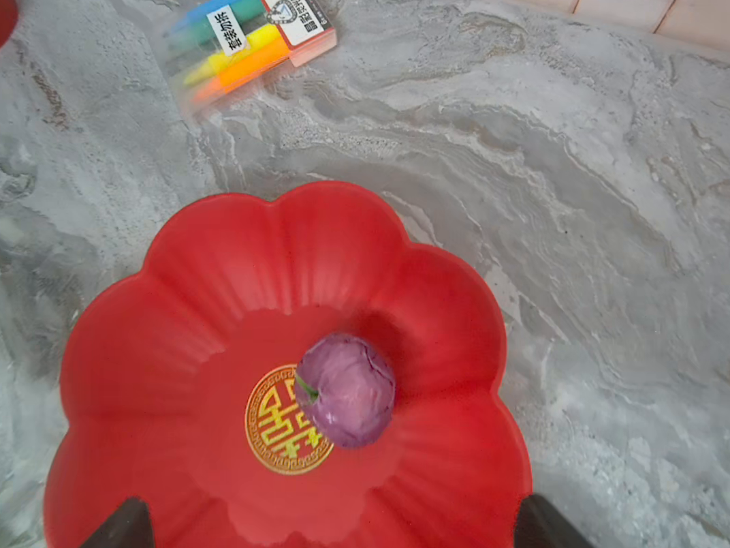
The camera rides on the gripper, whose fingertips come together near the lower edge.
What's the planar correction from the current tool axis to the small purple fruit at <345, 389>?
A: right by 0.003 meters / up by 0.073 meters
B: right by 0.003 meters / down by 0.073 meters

B

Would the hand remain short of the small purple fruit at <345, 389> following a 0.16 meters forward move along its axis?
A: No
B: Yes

A

